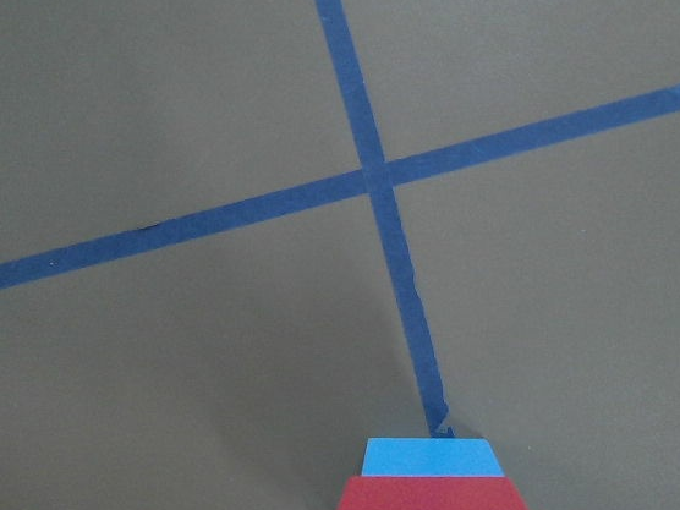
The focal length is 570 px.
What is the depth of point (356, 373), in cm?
23.2
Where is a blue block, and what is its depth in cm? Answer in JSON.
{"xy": [466, 460], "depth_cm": 20.1}
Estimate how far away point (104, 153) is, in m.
0.227
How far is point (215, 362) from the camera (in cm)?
23.2
